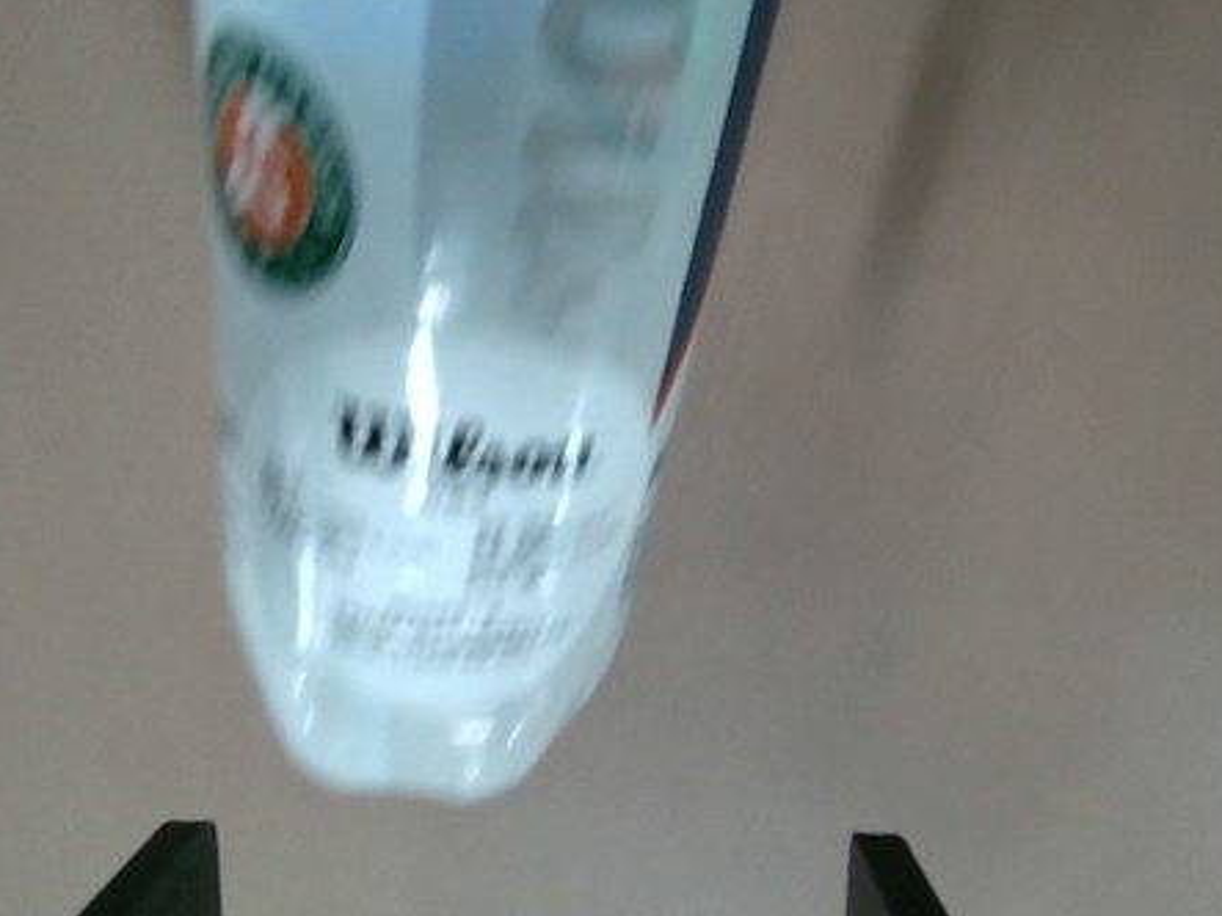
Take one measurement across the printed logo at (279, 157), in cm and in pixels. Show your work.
Actual size ≈ 2.7 cm
Opposite edges: (266, 46), (296, 287)
Size in the image = √((296 − 266)² + (287 − 46)²) = 243 px
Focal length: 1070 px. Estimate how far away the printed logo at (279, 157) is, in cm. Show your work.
Distance from the camera = focal length × actual size / size in the image = 1070 × 2.7 / 243 = 11.9 cm
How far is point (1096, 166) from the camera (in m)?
0.196
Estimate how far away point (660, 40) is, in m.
0.115
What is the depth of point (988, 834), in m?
0.330
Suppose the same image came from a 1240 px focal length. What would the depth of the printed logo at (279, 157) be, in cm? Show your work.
Distance from the camera = focal length × actual size / size in the image = 1240 × 2.7 / 243 = 13.8 cm
